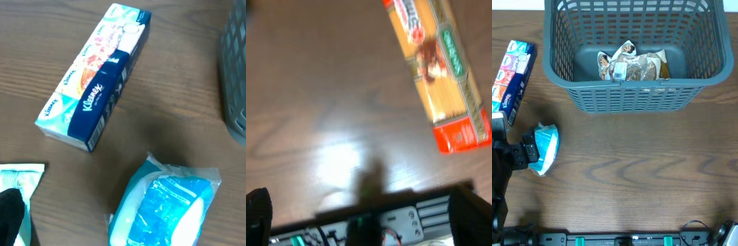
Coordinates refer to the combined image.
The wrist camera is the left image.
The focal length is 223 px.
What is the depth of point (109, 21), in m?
0.372
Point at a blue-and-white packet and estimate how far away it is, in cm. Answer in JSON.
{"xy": [164, 208], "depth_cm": 24.1}
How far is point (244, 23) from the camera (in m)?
0.268
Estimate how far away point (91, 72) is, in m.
0.318
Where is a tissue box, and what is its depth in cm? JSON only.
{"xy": [96, 78], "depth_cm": 31.4}
